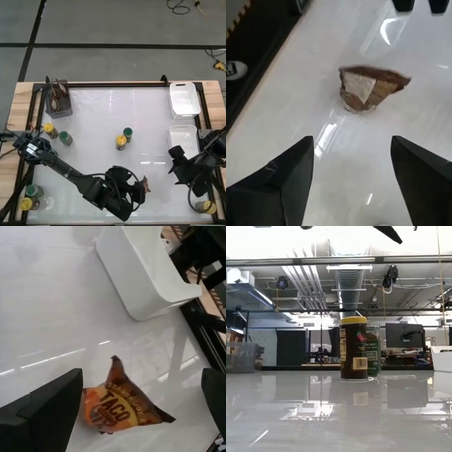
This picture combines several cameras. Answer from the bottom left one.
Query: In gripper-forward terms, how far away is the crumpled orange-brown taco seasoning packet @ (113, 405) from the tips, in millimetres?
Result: 65 mm
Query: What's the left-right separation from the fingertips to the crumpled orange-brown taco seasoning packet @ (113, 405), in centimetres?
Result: Left by 2 cm
